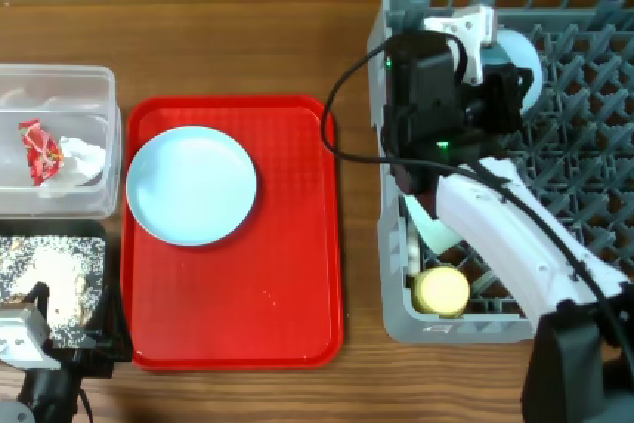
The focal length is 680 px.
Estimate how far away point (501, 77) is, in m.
0.672
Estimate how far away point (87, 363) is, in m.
0.678
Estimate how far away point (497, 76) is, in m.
0.676
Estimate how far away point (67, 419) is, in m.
0.680
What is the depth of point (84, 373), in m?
0.716
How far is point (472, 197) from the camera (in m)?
0.558
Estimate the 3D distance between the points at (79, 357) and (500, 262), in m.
0.402
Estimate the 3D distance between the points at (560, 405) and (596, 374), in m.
0.031
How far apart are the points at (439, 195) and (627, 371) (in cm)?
20.7
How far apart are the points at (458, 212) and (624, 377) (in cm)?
18.3
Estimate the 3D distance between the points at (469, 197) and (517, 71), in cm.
26.7
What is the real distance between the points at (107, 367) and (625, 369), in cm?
47.8
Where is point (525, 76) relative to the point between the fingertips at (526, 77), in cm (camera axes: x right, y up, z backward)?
-0.5, -0.1, 0.9
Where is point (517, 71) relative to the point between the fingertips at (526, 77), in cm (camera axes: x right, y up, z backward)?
-1.8, 0.1, 2.0
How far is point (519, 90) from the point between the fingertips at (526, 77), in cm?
2.9
